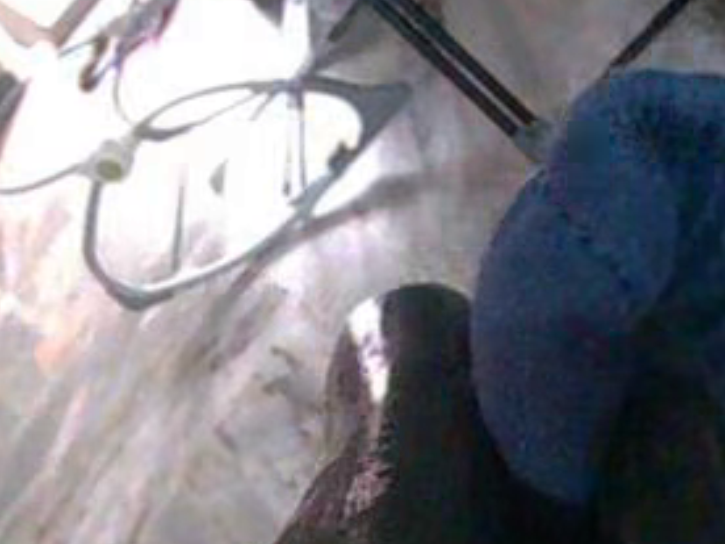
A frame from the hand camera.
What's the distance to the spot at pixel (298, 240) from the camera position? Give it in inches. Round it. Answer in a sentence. In camera coordinates, the spot at pixel (298, 240) has a depth of 62 in.
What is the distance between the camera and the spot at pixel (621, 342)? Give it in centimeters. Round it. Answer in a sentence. The distance from the camera to the spot at pixel (621, 342) is 6 cm.
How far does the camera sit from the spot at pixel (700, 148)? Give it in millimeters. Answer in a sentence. The range from the camera to the spot at pixel (700, 148) is 73 mm.
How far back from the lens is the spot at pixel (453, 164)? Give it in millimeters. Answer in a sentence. The range from the camera to the spot at pixel (453, 164) is 1402 mm.
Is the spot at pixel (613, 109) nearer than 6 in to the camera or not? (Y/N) Y.
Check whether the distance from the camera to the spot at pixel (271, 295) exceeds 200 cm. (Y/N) N.
